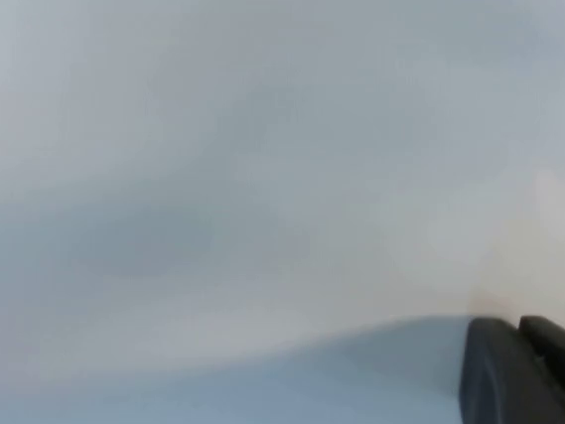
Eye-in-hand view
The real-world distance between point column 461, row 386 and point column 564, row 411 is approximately 3.8 centimetres.
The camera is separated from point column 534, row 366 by 9.1 centimetres.
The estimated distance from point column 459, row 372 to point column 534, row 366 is 2.3 centimetres.
